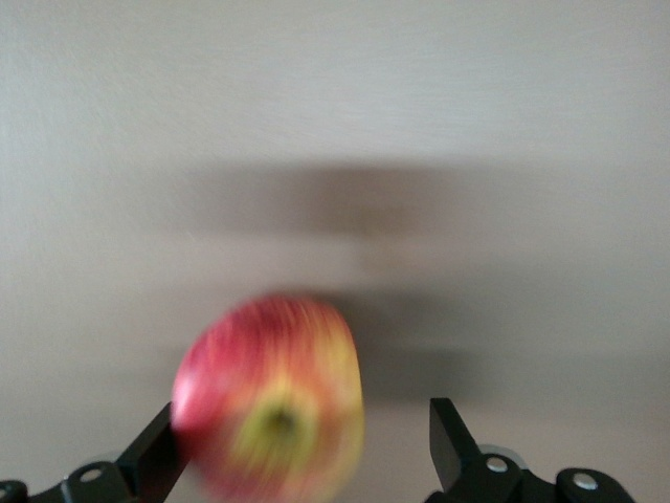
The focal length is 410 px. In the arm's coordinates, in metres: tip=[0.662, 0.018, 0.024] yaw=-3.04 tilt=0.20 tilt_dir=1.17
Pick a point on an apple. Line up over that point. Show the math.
Apple: pixel (268, 423)
Going straight down, the gripper lands at: (312, 409)
Offset right in the image ≈ -0.009 m
Offset up in the image ≈ 0.018 m (as if seen from straight overhead; perspective puts the point's pixel below the landing spot)
Image right, in the arm's axes = (cos(yaw), sin(yaw)) = (cos(-3.04), sin(-3.04)) = (-0.995, -0.101)
Image up, in the arm's axes = (-sin(yaw), cos(yaw)) = (0.101, -0.995)
Move = offset right × image right + offset up × image up = -0.009 × (-0.995, -0.101) + 0.018 × (0.101, -0.995) = (0.011, -0.017) m
New position = tip + move = (0.662, 0.018) + (0.011, -0.017) = (0.673, 0.001) m
Distance to move = √(0.011² + (-0.017)²) = 0.02025 m
Lined up before the move (within 0.02 m)? 0.02025 ≥ 0.02, so no
